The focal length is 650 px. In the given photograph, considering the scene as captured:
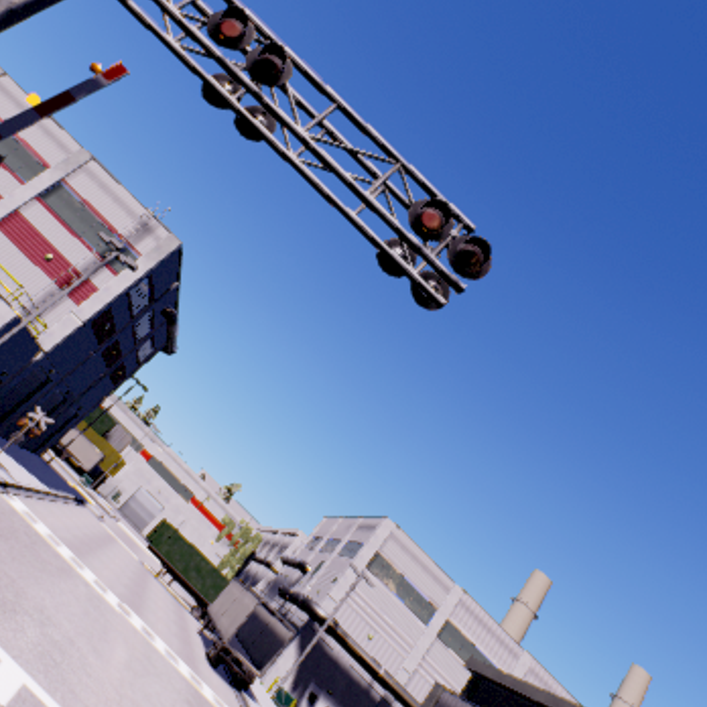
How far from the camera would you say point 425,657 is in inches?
2240

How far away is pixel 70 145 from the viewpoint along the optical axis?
41.5m

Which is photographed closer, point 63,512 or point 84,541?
point 84,541

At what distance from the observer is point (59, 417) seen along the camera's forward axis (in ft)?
187

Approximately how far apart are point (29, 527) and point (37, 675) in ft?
49.5

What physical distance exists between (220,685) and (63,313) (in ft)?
70.8

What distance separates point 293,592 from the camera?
6023cm

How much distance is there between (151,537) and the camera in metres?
59.8

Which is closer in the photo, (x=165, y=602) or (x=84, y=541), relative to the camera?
(x=84, y=541)

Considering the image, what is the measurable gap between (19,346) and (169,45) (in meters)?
29.0

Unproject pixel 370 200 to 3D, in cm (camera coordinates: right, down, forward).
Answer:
(28, -239, 957)

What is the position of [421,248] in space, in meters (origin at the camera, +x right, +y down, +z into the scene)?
(1.05, -1.65, 9.61)

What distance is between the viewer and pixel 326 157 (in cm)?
953

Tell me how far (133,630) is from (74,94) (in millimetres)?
22918

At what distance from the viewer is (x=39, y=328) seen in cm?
3899

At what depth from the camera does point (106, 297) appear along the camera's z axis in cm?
4004

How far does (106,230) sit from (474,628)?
43.2m

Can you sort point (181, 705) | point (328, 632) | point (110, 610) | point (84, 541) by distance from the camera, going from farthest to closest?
1. point (328, 632)
2. point (84, 541)
3. point (110, 610)
4. point (181, 705)

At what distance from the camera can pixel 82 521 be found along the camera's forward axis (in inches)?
1883

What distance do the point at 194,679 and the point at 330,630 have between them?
82.2 feet

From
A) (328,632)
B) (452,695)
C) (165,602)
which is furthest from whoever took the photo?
(328,632)

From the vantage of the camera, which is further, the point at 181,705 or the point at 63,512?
the point at 63,512

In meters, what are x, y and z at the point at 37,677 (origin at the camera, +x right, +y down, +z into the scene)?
(-5.96, 5.95, 14.19)
